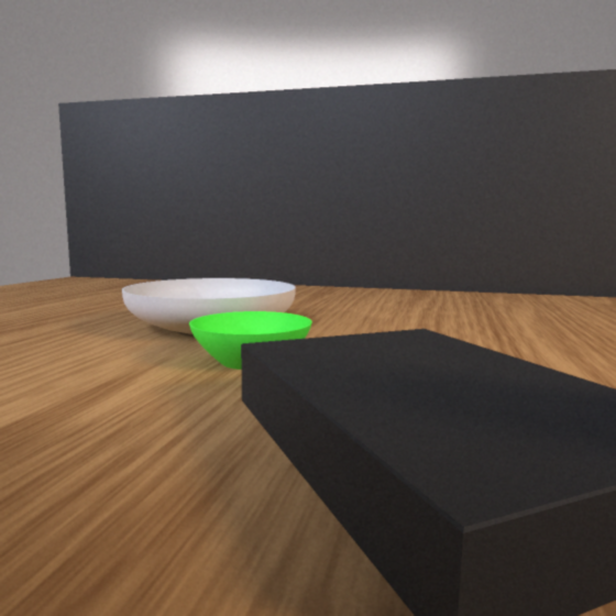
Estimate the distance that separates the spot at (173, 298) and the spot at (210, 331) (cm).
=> 9.0 cm
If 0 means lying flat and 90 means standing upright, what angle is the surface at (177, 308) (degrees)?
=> 78°
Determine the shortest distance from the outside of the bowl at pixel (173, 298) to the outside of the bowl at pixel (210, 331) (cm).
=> 0.5 cm
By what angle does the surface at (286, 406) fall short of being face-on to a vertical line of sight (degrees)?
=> 90°
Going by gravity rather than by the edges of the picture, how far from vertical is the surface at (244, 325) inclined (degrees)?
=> 32°
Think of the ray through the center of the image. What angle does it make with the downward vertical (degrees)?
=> 81°
